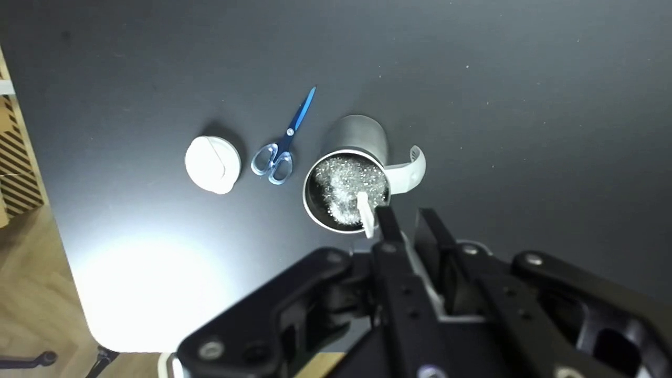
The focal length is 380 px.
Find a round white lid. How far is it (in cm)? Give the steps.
Position in the image: (213, 158)
Opposite edges: (186, 155), (239, 172)
Span in the image = √((239 - 186)² + (172 - 155)²) = 56 px
Actual span ≈ 8.9 cm
Distance = focal length × actual span / span in the image = 380 × 8.9 / 56 = 60.4 cm
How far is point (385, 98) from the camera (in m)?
0.56
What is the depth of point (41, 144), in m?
0.64
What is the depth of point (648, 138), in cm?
55.1
